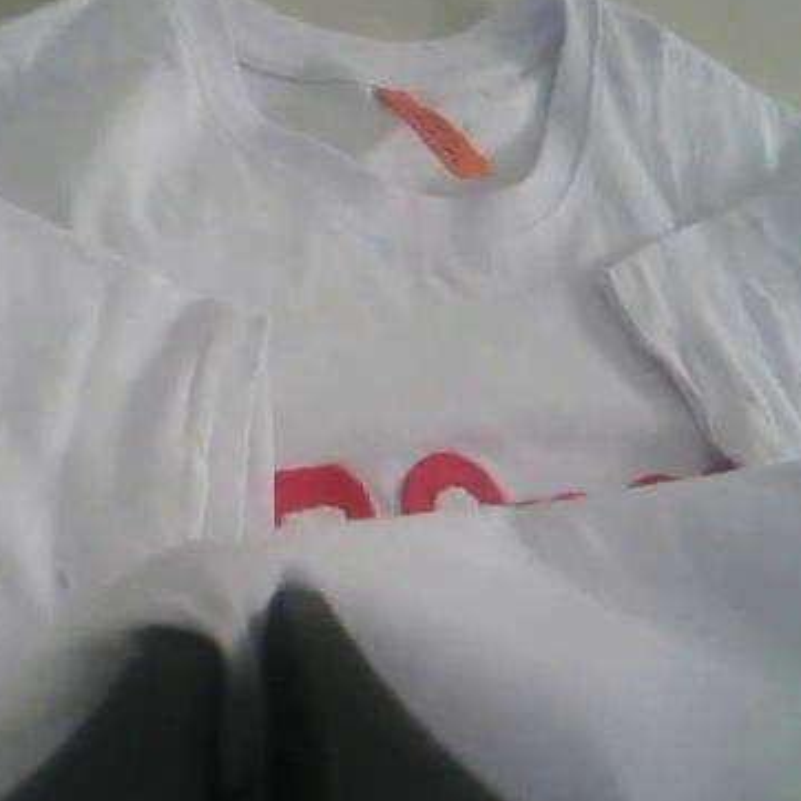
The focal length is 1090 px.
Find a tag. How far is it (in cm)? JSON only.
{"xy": [432, 127], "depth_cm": 38.1}
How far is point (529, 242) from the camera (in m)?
0.386
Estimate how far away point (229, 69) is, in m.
0.342
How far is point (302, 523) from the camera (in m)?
0.308
